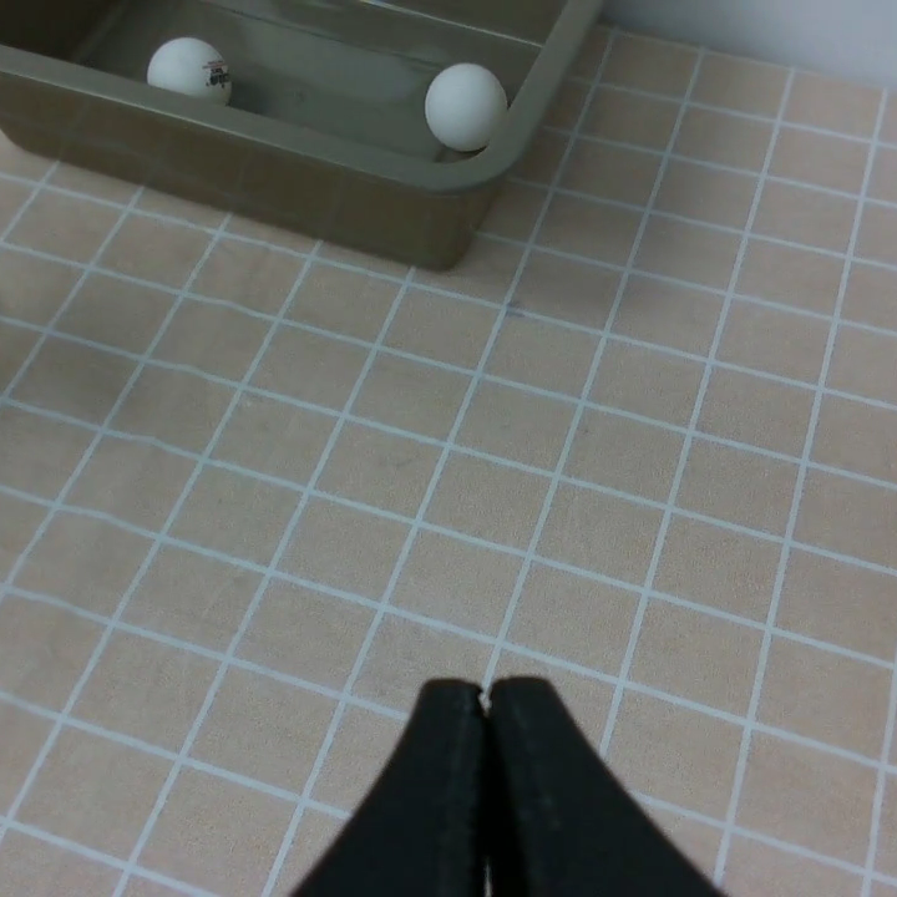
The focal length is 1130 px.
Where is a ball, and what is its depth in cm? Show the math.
Location: (465, 101)
Opposite edges: (442, 142), (485, 69)
Apparent size = sqrt((485 - 442)^2 + (142 - 69)^2) = 85 px
Actual size: about 3.9 cm
Distance = focal length * actual size / apparent size = 1130 * 3.9 / 85 = 51.8 cm
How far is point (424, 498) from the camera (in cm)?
46.3
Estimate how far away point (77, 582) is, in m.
0.445
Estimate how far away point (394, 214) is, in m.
0.482
